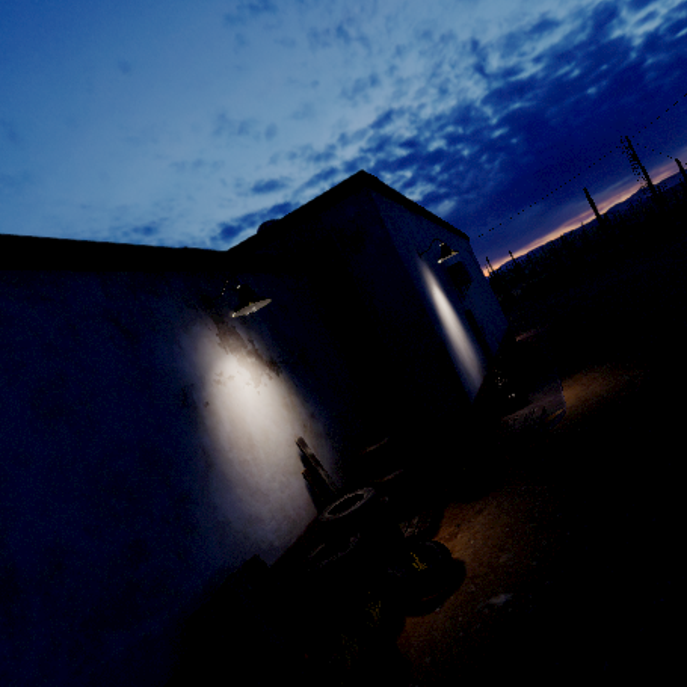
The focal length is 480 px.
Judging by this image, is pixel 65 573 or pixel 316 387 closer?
pixel 65 573

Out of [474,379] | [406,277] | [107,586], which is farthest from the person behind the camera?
[474,379]

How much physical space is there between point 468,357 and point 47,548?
7439 mm

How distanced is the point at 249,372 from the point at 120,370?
173 centimetres

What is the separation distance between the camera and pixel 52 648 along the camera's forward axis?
3.15 m

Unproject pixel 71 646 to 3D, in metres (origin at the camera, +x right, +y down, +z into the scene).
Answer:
(-1.61, 1.82, 3.24)

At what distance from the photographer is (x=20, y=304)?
3869mm

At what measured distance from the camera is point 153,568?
12.7 ft

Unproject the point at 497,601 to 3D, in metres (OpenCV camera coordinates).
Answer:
(1.28, 2.10, 3.94)

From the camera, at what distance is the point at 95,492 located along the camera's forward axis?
12.3ft

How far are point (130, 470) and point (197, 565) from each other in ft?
3.13

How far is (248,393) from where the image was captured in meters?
5.70

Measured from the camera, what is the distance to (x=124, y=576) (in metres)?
3.68

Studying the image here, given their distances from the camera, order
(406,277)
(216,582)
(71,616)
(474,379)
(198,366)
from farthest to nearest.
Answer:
(474,379)
(406,277)
(198,366)
(216,582)
(71,616)

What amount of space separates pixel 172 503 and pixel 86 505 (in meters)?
0.73

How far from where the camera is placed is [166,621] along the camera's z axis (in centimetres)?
380

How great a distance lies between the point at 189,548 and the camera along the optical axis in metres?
4.21

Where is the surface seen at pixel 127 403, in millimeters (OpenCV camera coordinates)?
(-1763, 482, 4288)

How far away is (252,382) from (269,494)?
1.29m

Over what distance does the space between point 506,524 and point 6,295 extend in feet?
16.0

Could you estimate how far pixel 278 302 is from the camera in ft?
23.6

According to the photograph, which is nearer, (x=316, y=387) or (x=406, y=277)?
(x=316, y=387)

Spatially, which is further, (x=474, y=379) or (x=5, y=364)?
(x=474, y=379)
